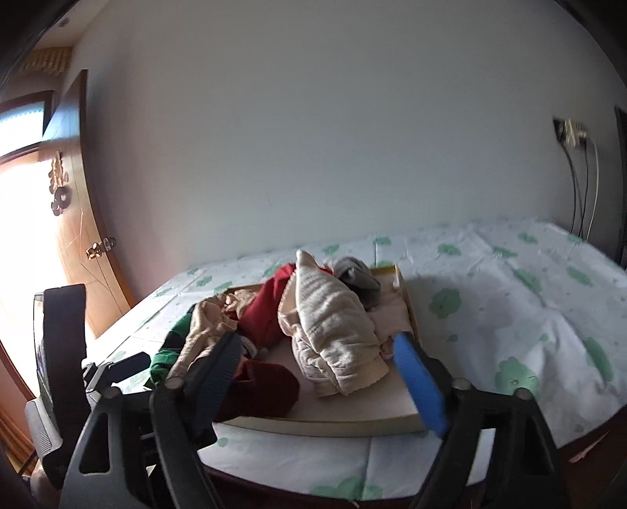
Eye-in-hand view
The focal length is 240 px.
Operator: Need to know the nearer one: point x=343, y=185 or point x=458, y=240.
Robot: It looks like point x=458, y=240 is nearer.
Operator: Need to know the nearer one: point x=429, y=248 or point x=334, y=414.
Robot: It looks like point x=334, y=414 is nearer.
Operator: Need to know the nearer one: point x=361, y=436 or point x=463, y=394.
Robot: It looks like point x=463, y=394 is nearer.
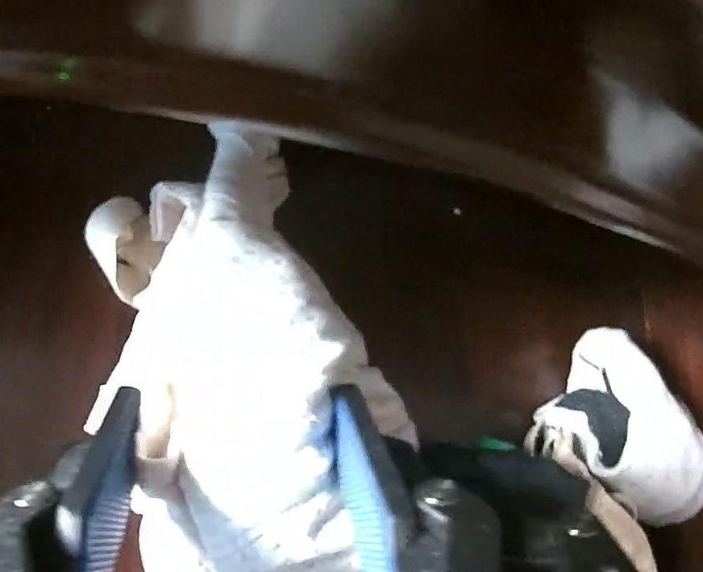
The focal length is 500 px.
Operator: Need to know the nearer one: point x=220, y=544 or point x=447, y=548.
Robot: It looks like point x=447, y=548 is nearer.
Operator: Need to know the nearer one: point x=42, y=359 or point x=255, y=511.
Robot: It looks like point x=255, y=511 is nearer.
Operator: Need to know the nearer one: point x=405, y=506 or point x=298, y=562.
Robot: It looks like point x=405, y=506 is nearer.
